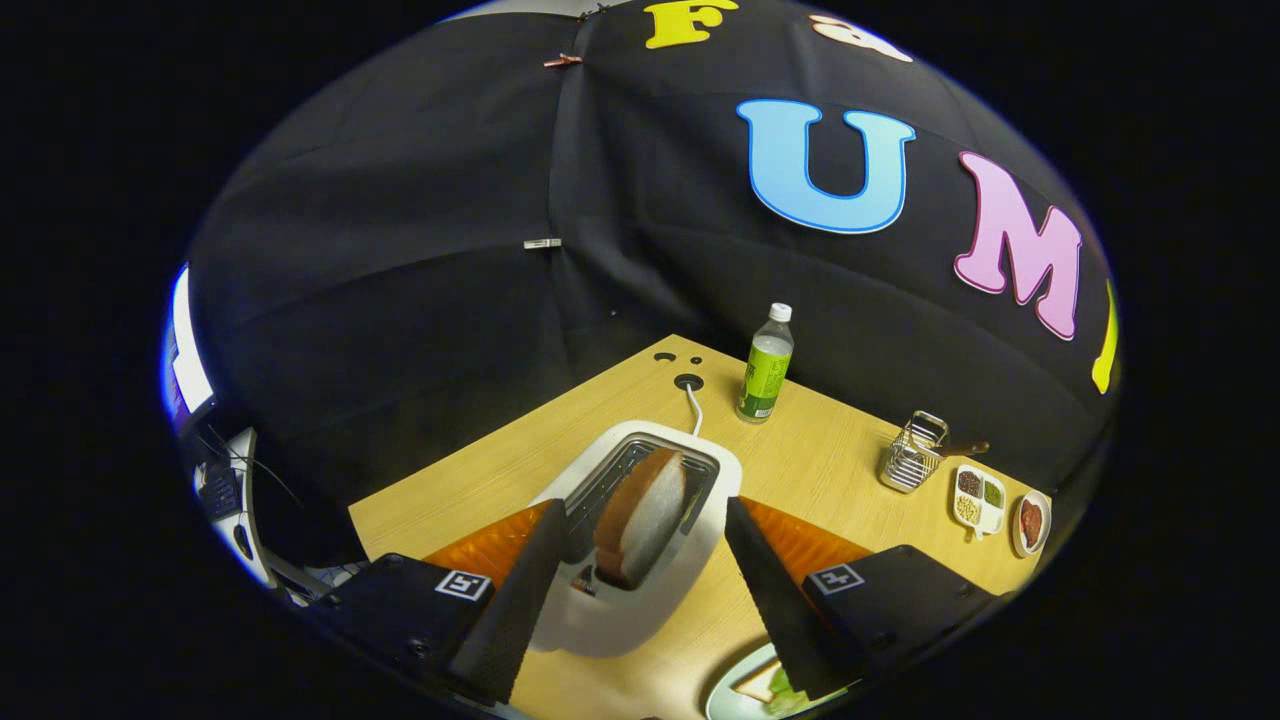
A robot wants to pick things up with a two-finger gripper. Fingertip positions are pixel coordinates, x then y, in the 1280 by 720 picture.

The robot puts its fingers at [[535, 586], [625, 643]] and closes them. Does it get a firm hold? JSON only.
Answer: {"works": false, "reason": "misses"}

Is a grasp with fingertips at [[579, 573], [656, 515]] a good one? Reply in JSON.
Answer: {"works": false, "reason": "finger_hits_object"}

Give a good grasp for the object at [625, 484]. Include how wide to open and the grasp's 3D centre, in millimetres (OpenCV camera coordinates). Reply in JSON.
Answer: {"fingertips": [[599, 499], [683, 528]], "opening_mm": 51, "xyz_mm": [-5, 88, 163]}

